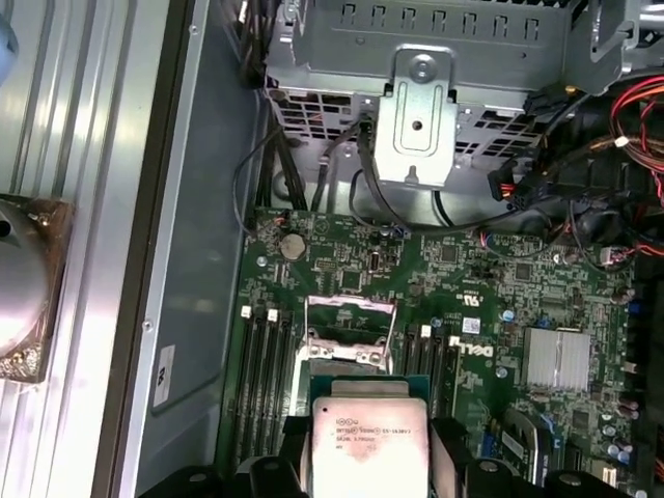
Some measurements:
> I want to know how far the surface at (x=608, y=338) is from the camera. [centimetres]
approximately 31.0 centimetres
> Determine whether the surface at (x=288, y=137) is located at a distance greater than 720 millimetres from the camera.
no
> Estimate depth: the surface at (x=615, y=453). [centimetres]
approximately 30.1 centimetres
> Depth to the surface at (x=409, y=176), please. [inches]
approximately 9.7 inches
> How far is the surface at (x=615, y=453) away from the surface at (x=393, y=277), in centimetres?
approximately 20.9 centimetres
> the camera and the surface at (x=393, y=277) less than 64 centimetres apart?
yes
